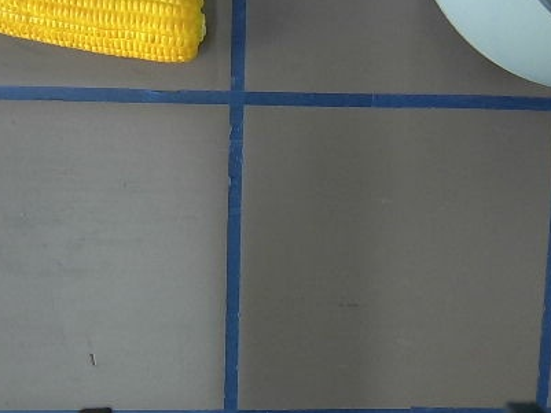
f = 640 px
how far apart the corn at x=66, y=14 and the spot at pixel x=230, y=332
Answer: 249 millimetres.
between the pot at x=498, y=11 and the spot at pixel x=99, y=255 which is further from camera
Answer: The spot at pixel x=99, y=255.
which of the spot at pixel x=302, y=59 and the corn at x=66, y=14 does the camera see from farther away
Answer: The spot at pixel x=302, y=59.
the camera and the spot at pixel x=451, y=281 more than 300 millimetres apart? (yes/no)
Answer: Yes.
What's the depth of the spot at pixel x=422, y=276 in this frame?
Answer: 479 millimetres.
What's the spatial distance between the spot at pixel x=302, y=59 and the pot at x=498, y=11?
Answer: 138 millimetres.
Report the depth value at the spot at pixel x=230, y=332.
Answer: 474 millimetres.
